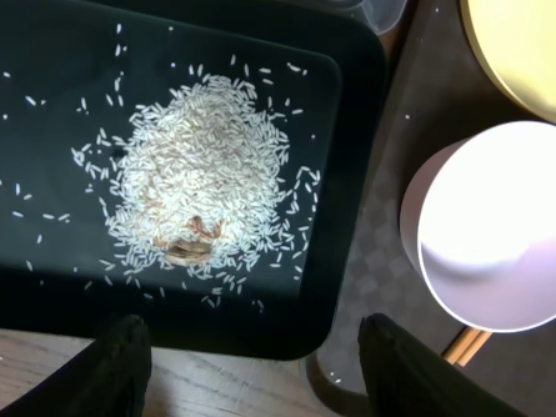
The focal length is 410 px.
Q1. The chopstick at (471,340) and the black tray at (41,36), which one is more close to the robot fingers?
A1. The black tray

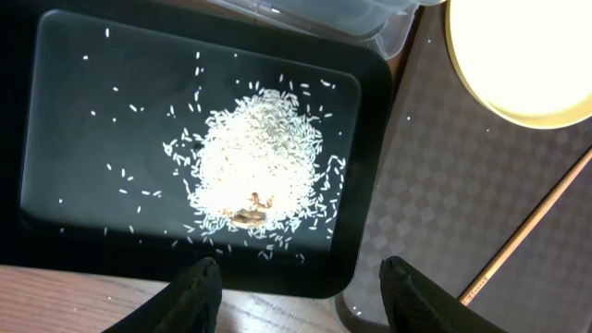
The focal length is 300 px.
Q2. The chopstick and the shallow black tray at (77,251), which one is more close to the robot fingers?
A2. The shallow black tray

